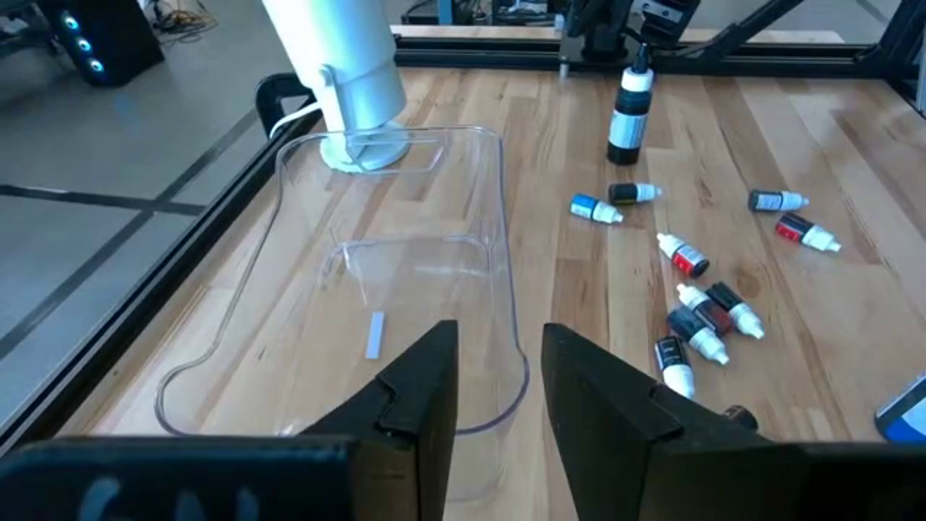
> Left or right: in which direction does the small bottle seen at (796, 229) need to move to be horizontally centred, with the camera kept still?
Left
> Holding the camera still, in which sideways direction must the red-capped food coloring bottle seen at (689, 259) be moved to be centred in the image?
Left
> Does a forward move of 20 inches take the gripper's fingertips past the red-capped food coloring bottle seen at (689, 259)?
Yes
